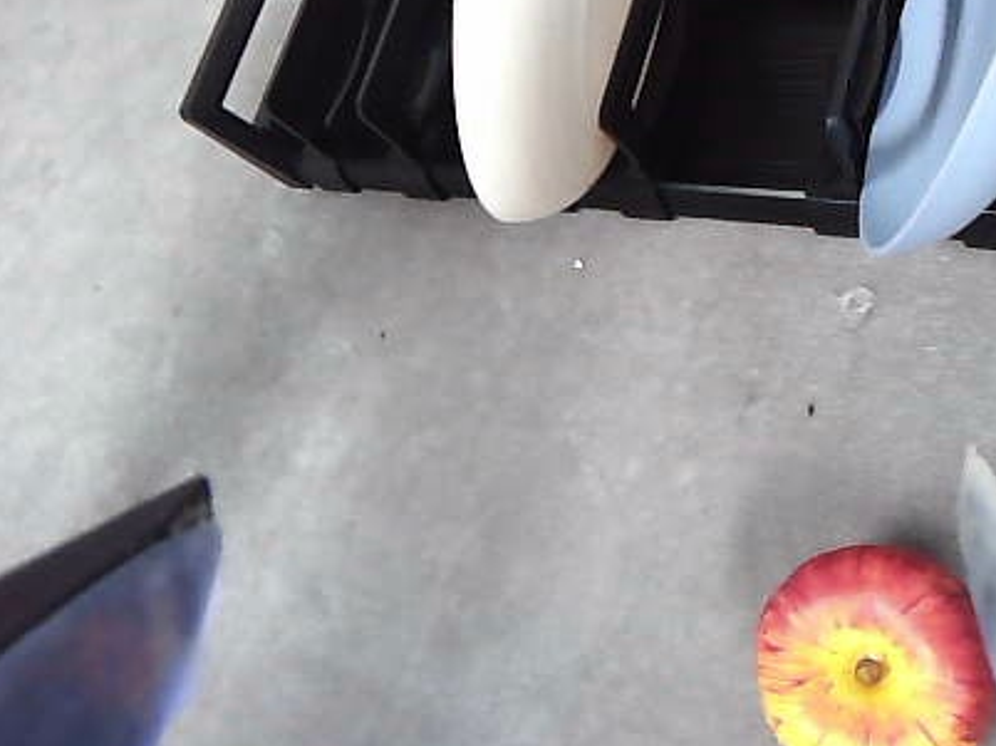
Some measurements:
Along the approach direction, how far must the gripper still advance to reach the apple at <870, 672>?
0.142 m in the pointing direction.
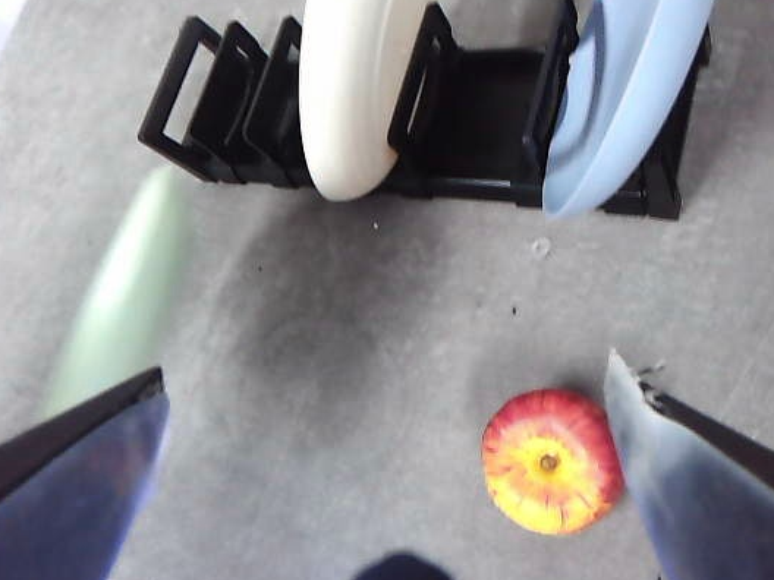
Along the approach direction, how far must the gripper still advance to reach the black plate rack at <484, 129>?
0.342 m in the pointing direction.
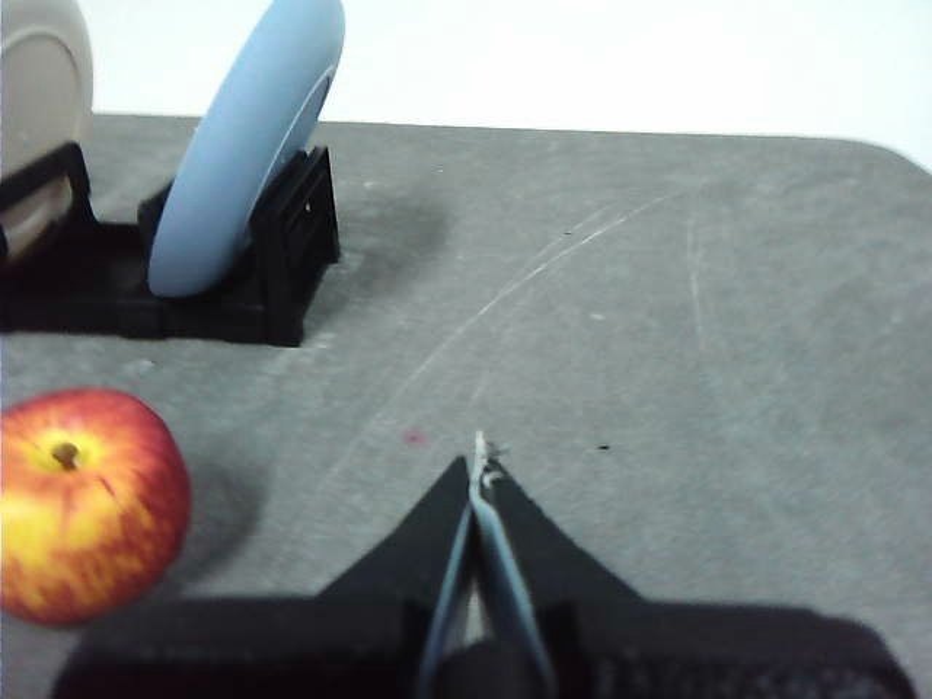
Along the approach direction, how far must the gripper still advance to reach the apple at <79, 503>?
0.051 m in the pointing direction.
